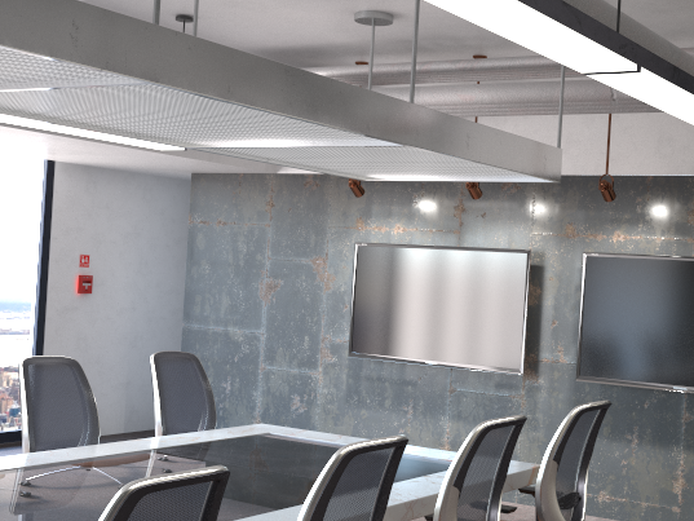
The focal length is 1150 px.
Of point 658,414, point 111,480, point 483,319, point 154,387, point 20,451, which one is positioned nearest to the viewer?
point 111,480

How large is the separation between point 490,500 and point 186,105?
6.80 ft

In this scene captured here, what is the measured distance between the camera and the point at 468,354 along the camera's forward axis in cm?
891

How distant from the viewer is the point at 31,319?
34.4 feet

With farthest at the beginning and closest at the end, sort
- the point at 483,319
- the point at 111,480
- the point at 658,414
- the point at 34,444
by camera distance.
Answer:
the point at 483,319
the point at 658,414
the point at 34,444
the point at 111,480

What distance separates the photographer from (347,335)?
9.72 m

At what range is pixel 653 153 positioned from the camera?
8.25 metres

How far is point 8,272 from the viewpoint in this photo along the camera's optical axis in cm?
1026

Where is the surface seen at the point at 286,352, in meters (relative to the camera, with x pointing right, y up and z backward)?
(-0.53, -0.80, -10.08)

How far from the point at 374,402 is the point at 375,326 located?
0.66 metres

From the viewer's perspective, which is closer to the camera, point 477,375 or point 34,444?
point 34,444

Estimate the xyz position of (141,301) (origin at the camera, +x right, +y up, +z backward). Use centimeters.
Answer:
(-203, -41, -1155)

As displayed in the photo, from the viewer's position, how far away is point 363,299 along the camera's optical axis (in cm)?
949

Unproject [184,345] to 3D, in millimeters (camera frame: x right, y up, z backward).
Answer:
(-1502, -792, -10758)

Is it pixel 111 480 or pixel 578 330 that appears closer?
pixel 111 480

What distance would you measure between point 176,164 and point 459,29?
338 cm

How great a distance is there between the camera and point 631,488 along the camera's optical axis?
27.0 feet

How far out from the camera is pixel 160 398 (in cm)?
675

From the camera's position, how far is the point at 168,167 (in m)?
10.3

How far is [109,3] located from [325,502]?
4.77 meters

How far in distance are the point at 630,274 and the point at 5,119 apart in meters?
4.36

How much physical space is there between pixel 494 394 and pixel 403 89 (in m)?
2.74

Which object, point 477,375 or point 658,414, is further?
point 477,375
